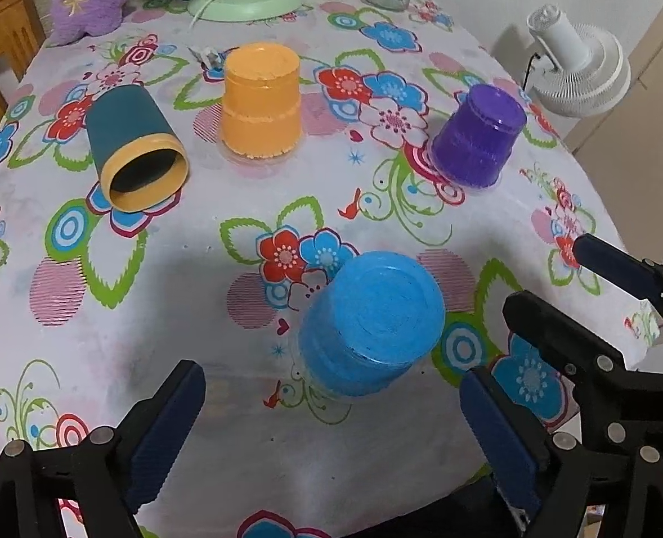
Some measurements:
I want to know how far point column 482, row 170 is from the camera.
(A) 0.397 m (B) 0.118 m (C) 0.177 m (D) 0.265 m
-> (D)
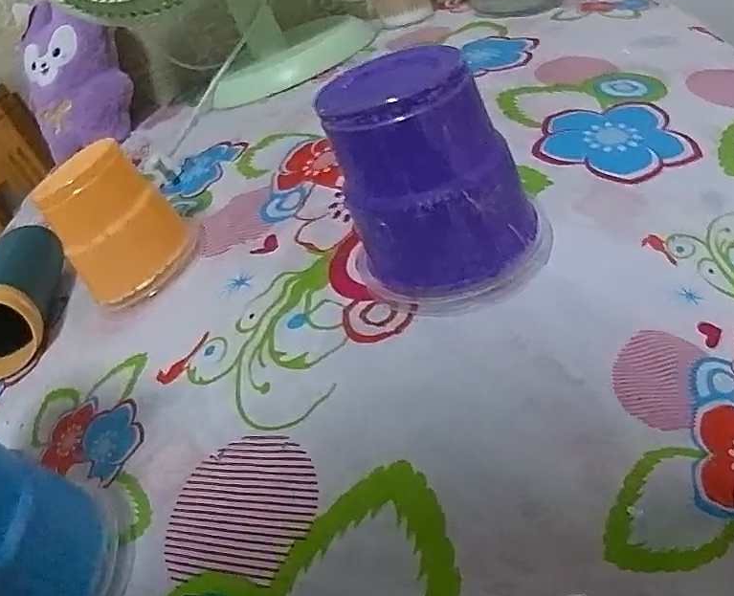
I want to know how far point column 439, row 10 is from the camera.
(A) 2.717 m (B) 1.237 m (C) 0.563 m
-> (C)
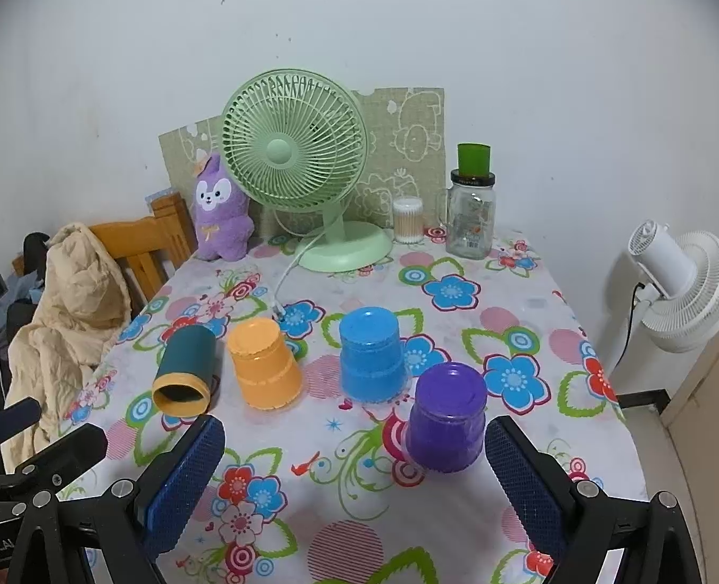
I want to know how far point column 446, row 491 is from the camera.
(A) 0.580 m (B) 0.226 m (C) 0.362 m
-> (B)
